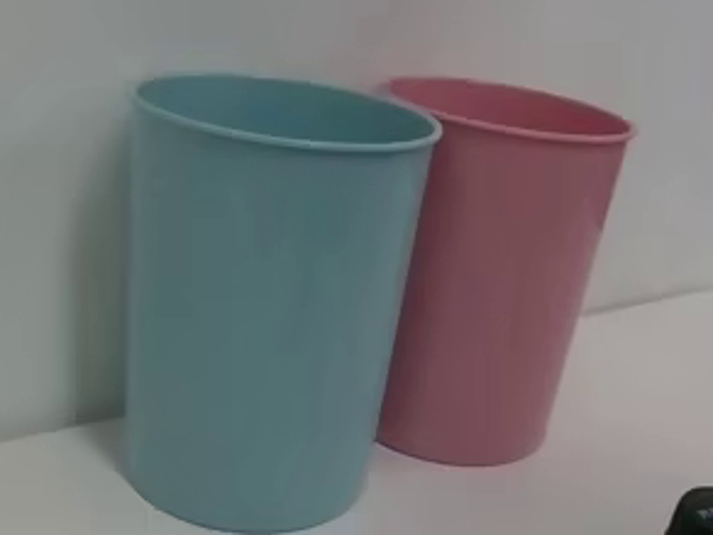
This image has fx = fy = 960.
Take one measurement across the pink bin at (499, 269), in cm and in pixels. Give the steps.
Actual size ≈ 26.6 cm
Edge pixels: (502, 466), (508, 87)
Size in pixels = √((508 - 502)² + (466 - 87)²) = 379 px
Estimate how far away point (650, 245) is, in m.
0.911
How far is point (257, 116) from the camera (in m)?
0.571
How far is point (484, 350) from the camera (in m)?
0.592
